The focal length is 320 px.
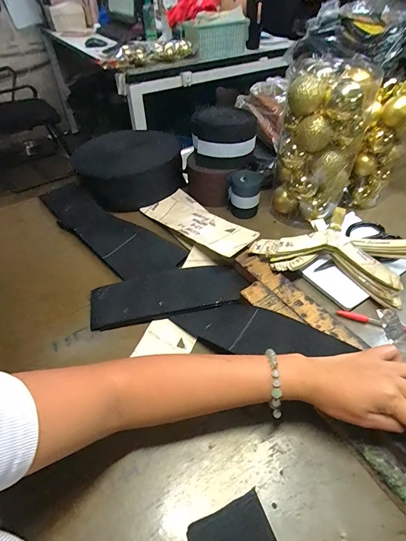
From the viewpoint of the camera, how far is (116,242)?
600 mm

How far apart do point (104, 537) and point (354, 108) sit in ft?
2.037

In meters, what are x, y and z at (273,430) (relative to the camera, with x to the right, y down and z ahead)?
(0.084, 0.190, 0.377)

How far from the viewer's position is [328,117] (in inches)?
19.64

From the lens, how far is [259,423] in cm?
38.1

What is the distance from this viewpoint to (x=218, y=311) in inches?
18.79

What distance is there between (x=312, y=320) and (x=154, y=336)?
0.741 ft

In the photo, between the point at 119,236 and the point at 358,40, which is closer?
the point at 119,236

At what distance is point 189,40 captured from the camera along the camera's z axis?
1348mm

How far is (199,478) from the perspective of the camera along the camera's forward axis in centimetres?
34.3

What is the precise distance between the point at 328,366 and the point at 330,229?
0.280m

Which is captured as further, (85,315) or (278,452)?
(85,315)

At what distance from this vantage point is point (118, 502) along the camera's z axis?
1.077ft

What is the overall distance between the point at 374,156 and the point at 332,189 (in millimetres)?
108

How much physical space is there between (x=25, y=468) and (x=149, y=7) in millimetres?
1838

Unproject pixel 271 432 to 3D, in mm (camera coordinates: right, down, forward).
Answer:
(81, 191, 376)

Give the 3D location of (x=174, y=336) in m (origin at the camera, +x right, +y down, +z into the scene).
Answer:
(-0.042, 0.097, 0.464)

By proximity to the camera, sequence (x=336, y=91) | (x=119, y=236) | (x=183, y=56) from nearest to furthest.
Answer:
(x=336, y=91) → (x=119, y=236) → (x=183, y=56)

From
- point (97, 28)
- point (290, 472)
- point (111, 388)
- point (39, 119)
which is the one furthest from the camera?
point (39, 119)

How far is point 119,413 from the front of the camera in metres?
0.302

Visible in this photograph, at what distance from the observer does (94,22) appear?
1.987 meters

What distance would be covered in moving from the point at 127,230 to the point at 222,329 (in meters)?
0.291

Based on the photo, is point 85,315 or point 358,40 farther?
point 358,40
